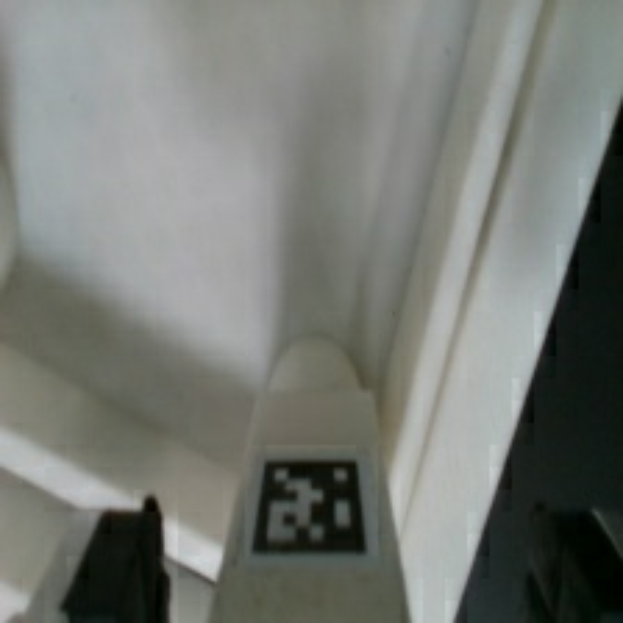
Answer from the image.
From this vantage point, how far off is the spot at pixel (535,482)?
a: 2.7 inches
b: 4.0 inches
c: 1.8 inches
d: 6.0 inches

d

Say the depth of the spot at pixel (134,226).
a: 5.3 inches
b: 2.6 inches

a

Determine whether the spot at pixel (221,326) is located at a distance greater than 2.6 inches from the camera.
a: No
b: Yes

b

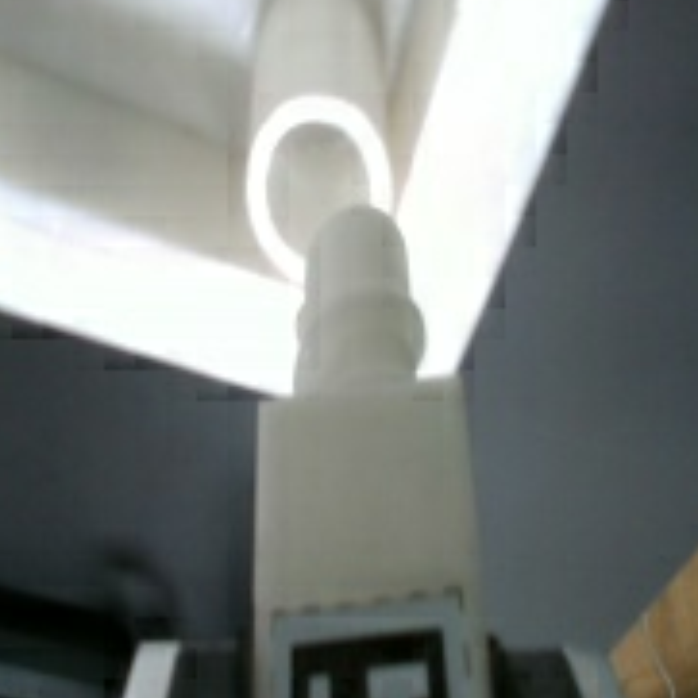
From this vantage point, how far off is the spot at pixel (44,418)?
a: 14.6 inches
b: 24.5 inches
c: 8.8 inches
d: 40.9 inches

c

Say the depth of the spot at pixel (545,32).
a: 23.1 inches
b: 4.8 inches
c: 8.1 inches
d: 13.7 inches

b

Determine whether the spot at pixel (426,568) is located at a distance greater than 2 inches from the camera.
a: No
b: Yes

b

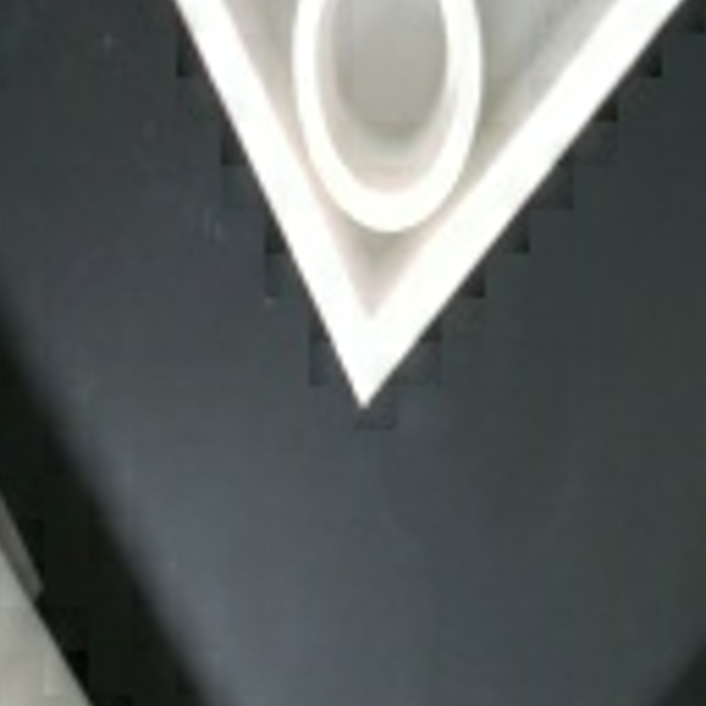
From this vantage point, how far off is the spot at pixel (432,201)?
a: 10.5 inches
b: 31.6 inches
c: 6.0 inches
d: 18.2 inches

c

Say the depth of the spot at pixel (74,8).
a: 7.2 inches
b: 12.9 inches

a

Determine whether the spot at pixel (168,686) is located at a distance greater than 10 inches from the camera.
a: No
b: Yes

a

